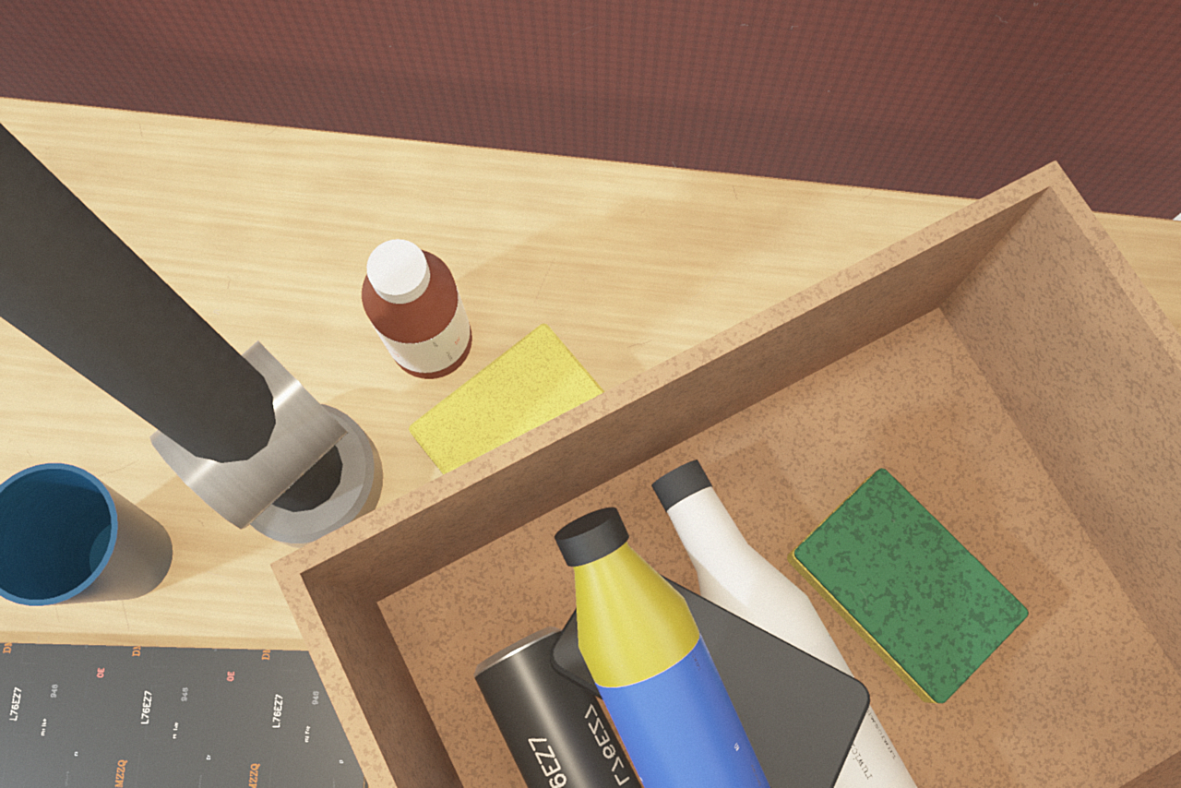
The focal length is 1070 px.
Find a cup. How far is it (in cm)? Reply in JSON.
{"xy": [75, 540], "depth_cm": 60.5}
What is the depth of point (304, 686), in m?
0.59
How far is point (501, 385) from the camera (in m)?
0.62
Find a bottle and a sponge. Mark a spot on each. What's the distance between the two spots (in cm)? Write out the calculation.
Bottle: pixel (652, 664), depth ≈ 44.7 cm
Sponge: pixel (908, 587), depth ≈ 58.7 cm
Offset in the image plane ≈ 14.8 cm
Depth offset = 58.7 - 44.7 = 14.0 cm
Distance = √(offset in the image plane² + depth offset²) = √(14.8² + 14.0²) = 20.4 cm
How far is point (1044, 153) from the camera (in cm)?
95.6
